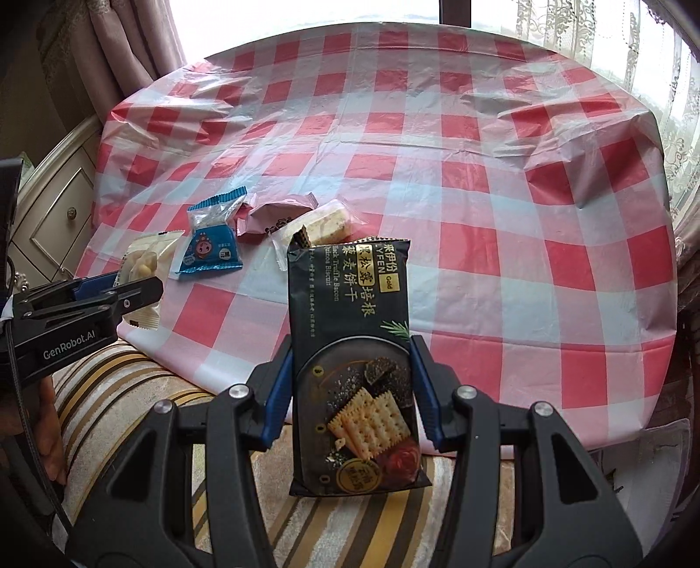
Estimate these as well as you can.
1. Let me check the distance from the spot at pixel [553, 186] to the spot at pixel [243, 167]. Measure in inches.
Approximately 16.2 inches.
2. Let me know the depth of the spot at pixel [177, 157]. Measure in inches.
Approximately 15.8 inches.
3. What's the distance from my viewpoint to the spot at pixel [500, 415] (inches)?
Approximately 2.6 inches.
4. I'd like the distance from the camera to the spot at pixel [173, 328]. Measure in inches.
Approximately 8.3 inches.
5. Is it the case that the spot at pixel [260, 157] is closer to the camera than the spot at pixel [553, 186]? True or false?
False.
